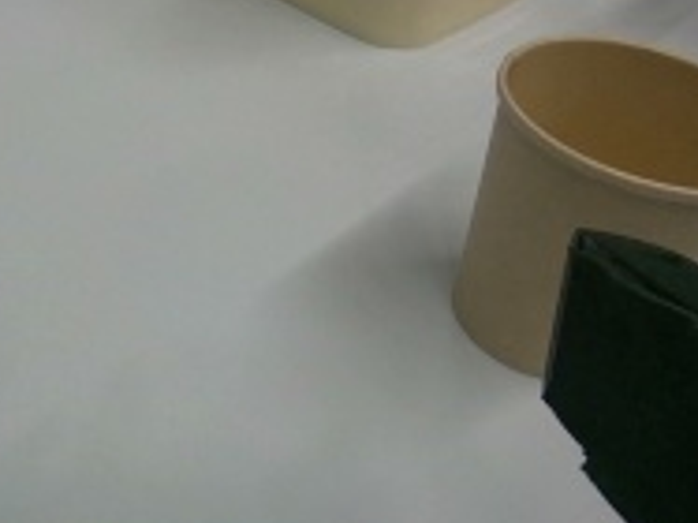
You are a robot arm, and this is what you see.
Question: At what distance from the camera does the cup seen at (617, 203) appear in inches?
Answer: 8.1

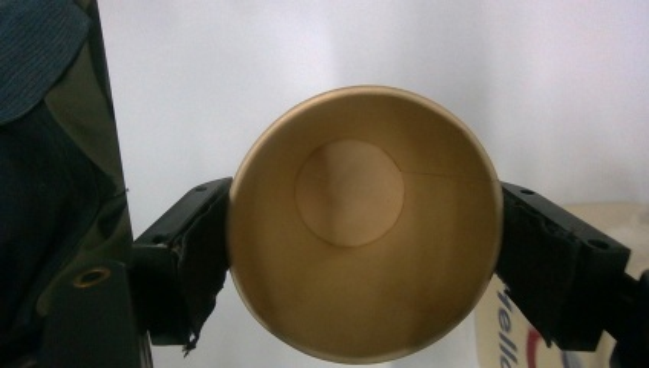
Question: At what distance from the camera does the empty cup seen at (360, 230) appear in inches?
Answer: 6.4

